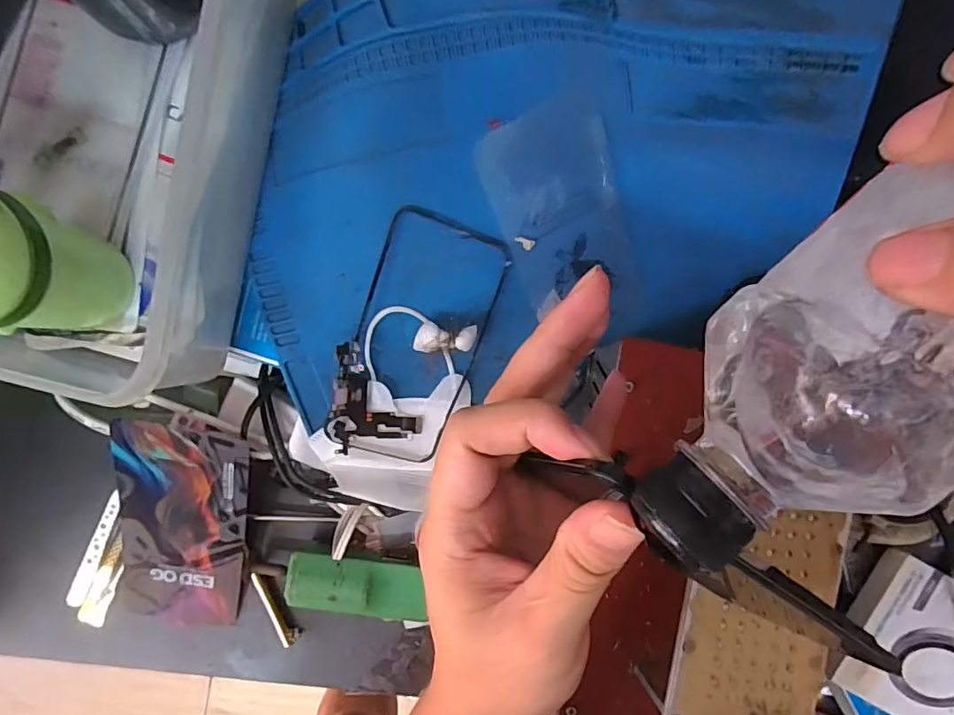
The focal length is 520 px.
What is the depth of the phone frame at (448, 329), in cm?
32.1
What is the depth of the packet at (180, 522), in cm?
34.3
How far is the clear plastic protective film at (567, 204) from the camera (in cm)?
32.3
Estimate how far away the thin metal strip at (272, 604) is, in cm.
37.2
